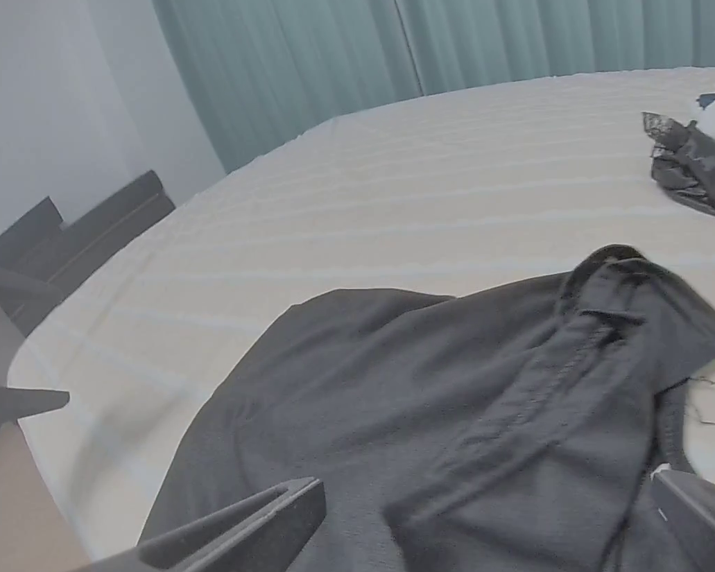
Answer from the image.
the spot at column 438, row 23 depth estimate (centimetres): 135.4
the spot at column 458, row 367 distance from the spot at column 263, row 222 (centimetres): 48.8
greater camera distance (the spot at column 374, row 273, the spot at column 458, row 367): spot at column 374, row 273
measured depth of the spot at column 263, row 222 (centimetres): 59.9
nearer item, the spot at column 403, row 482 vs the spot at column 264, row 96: spot at column 403, row 482
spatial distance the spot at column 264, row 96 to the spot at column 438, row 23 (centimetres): 113.1
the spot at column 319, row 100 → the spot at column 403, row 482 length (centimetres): 209.2
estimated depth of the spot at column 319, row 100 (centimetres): 191.4
